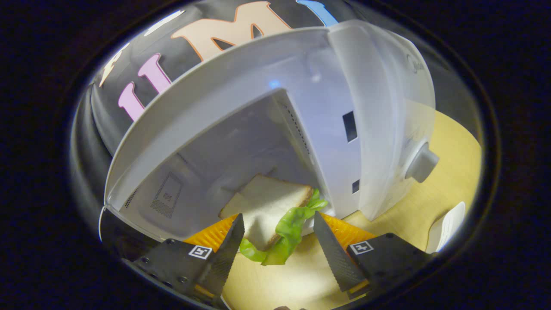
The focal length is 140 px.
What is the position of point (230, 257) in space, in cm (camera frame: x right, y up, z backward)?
(-3.7, -9.1, -8.1)

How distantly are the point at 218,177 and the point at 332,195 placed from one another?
0.316m

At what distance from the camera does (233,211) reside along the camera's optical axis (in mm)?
178

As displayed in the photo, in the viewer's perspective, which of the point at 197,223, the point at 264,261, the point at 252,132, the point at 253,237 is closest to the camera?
the point at 264,261

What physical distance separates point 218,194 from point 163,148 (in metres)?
0.263

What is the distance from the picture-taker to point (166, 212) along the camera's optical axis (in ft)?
0.621

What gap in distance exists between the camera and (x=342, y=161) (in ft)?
0.315

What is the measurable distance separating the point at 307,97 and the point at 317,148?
38 mm

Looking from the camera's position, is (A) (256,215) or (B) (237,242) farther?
(A) (256,215)

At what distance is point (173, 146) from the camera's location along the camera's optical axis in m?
0.064

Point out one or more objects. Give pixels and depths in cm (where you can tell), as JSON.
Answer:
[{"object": "round knob", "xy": [422, 162]}, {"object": "sandwich", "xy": [269, 206], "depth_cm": 16.1}, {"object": "microwave", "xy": [301, 107], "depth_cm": 6.7}, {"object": "tabletop", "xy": [447, 181]}]

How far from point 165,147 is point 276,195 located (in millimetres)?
142

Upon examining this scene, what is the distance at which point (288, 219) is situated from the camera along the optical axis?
0.133 metres

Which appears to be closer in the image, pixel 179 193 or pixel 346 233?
pixel 346 233

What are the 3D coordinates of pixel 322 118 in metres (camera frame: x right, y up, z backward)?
(0.027, 0.026, -0.073)

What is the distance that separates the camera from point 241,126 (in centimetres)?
36.3

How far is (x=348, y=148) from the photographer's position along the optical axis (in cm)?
8.8

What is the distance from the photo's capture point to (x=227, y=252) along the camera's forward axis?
0.078 meters
